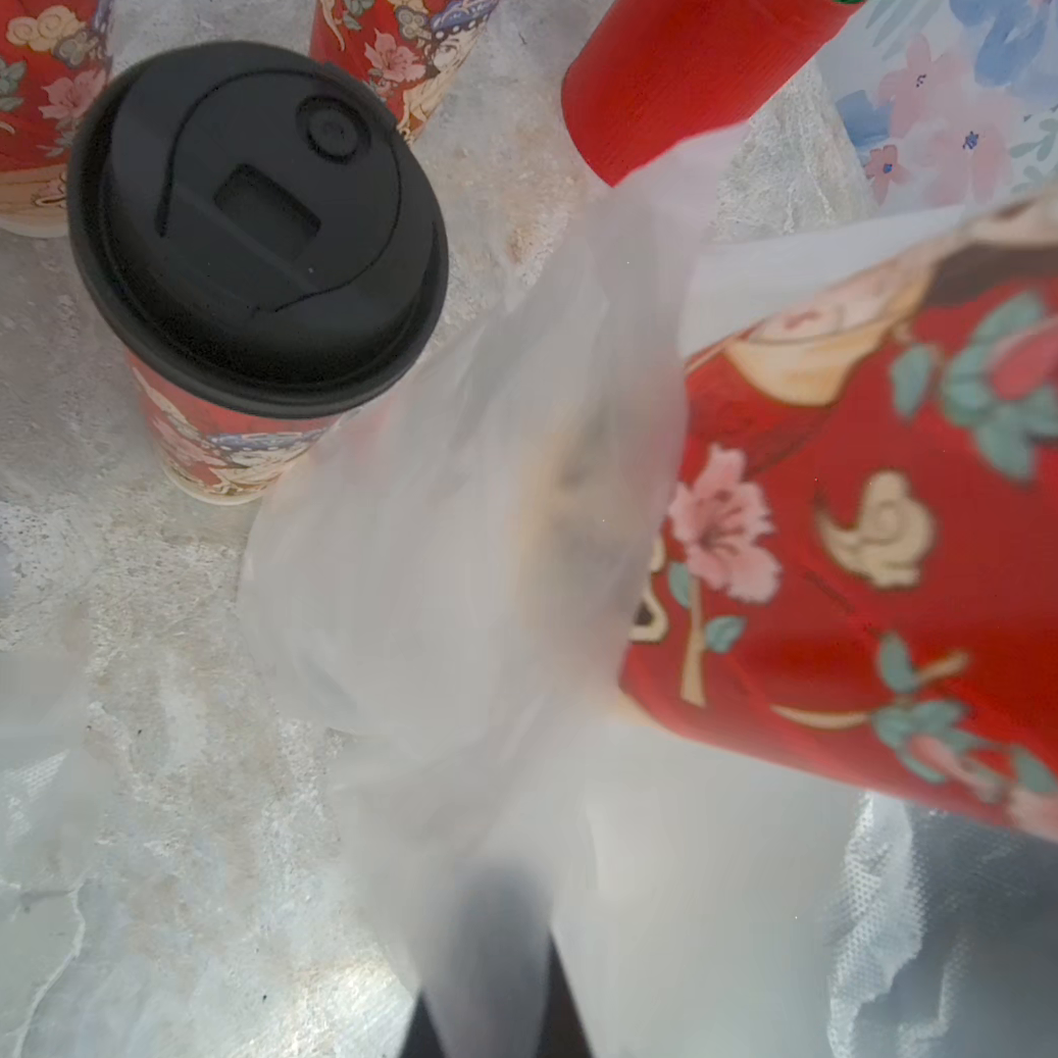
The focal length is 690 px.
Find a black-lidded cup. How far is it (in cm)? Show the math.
Pixel: (258, 228)
Edge pixels: (106, 319), (427, 180)
Span in the image = sqrt((427 - 106)**2 + (319 - 180)**2) = 350 px
True span ~ 8.0 cm
Distance from the camera = focal length * true span / span in the image = 690 * 8.0 / 350 = 15.8 cm
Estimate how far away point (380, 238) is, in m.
0.165
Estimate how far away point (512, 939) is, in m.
0.077
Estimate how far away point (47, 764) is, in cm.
26.1
